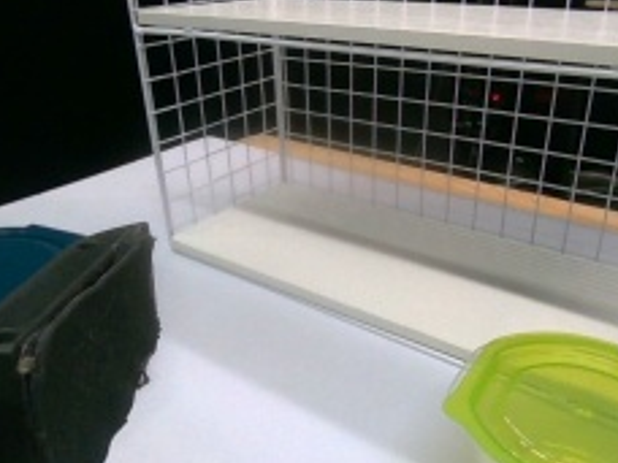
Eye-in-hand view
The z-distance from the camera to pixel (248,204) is 57.5 centimetres.
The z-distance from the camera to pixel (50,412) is 6.7 centimetres.
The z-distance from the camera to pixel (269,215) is 54.7 centimetres.
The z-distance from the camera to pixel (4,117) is 115.5 centimetres.
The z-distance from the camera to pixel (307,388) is 35.6 centimetres.
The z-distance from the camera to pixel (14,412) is 6.5 centimetres.
